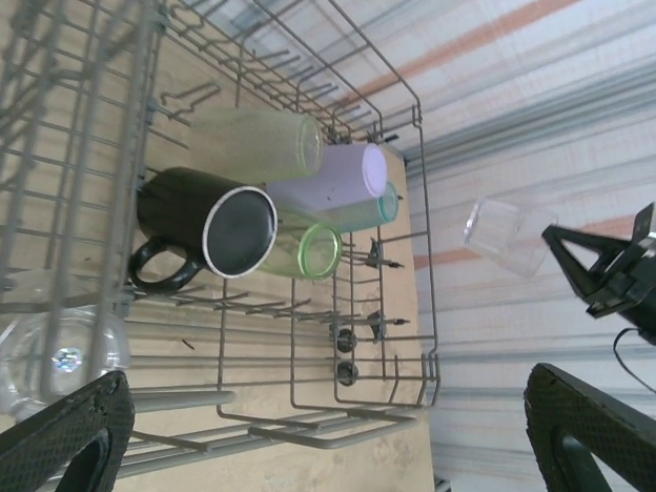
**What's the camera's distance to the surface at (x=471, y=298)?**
Maybe 90.3 centimetres.

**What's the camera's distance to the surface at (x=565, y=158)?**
Maybe 84.1 centimetres.

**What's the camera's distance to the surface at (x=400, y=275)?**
Maybe 84.9 centimetres.

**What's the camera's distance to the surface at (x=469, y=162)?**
Maybe 95.8 centimetres.

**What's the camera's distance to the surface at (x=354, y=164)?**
Maybe 44.3 centimetres.

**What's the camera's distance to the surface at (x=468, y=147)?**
Maybe 95.0 centimetres.

